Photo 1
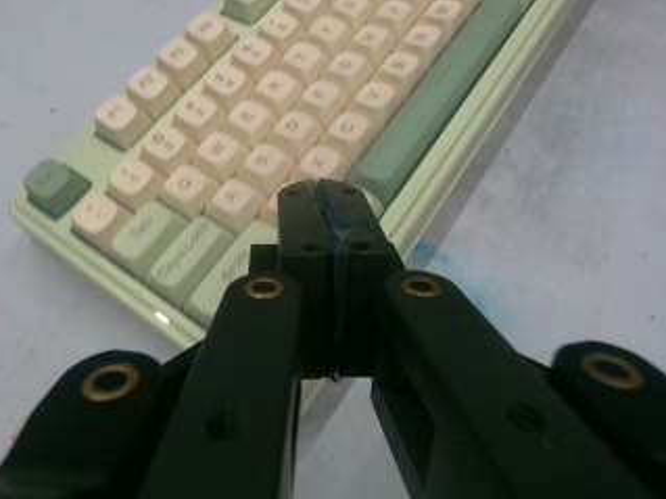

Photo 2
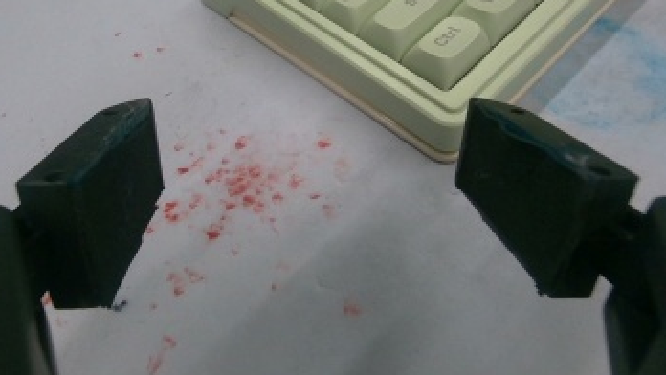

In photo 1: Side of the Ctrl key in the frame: left.
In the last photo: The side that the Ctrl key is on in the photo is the right.
